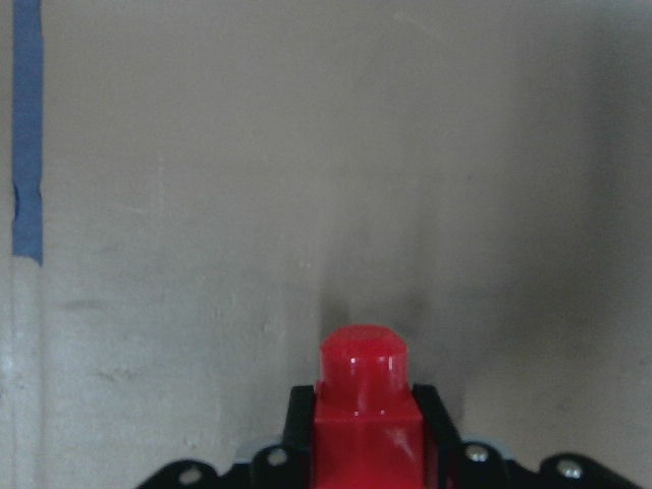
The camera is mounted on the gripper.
the depth at the spot at (16,333)? Roughly is fine. Spell it out.
Seventeen centimetres
Could you tell me how far apart the spot at (184,229) and the spot at (213,31) really are? Roughly is fine. Spell it out.
Seven centimetres
how far away is the spot at (147,341) from the camera in this shot
Roughly is fine. Spell it out.
Seventeen centimetres
Can you measure the spot at (6,232) to the spot at (494,281)? Roughly is fine. Spell it out.
Seventeen centimetres
Tell me the distance between the camera and the spot at (494,281). Roughly is fine. Spell it out.
Seventeen centimetres
